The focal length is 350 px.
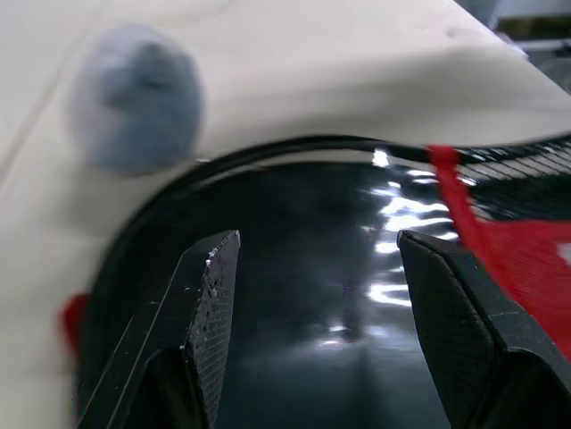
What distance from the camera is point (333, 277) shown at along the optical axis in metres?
0.138

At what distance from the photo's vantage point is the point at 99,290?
0.136 metres

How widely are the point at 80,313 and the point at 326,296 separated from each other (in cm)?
9.4

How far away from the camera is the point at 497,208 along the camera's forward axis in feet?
0.512

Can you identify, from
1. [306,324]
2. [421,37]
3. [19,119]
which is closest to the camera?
[306,324]

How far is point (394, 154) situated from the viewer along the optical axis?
175mm

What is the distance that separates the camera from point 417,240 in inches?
3.58

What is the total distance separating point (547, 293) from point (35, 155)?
0.267m

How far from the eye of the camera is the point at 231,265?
0.321 feet

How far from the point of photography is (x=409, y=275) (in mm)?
95

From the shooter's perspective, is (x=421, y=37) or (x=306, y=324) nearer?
(x=306, y=324)

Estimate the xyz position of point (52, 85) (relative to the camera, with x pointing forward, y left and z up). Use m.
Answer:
(0.251, 0.166, 0.095)

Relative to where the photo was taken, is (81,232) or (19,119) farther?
(19,119)

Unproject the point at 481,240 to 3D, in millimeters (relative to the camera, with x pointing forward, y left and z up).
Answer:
(145, -83, -10)

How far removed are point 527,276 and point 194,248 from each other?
0.129m

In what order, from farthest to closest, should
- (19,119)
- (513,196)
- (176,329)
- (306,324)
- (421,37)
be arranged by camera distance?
(421,37) → (19,119) → (513,196) → (306,324) → (176,329)

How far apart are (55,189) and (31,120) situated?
78mm

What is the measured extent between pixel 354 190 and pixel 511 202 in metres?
0.072

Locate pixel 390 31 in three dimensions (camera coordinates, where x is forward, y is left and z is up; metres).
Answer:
(0.314, -0.098, 0.167)

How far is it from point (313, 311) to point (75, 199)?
0.448 feet

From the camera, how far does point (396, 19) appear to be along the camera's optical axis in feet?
1.089

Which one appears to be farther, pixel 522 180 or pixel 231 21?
pixel 231 21

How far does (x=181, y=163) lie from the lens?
19.0 centimetres
